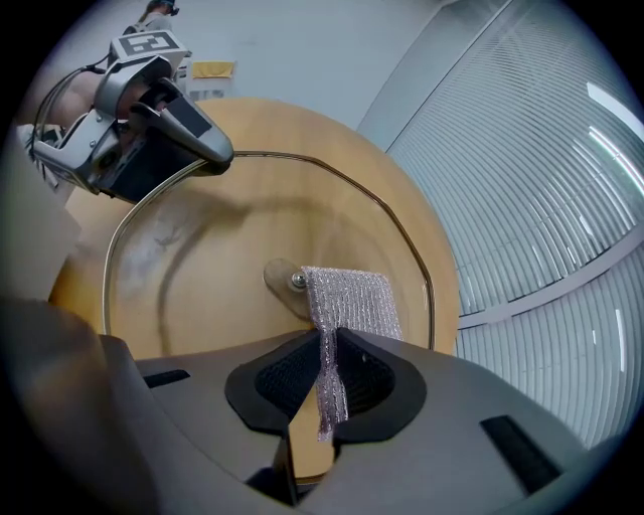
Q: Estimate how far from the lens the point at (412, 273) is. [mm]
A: 267 mm
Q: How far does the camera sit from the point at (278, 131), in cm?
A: 30.7 cm
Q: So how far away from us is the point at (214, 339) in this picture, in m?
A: 0.111 m
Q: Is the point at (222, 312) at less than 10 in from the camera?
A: yes
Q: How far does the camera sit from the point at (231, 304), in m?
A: 0.132 m
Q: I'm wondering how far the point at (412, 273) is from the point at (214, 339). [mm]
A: 310 mm
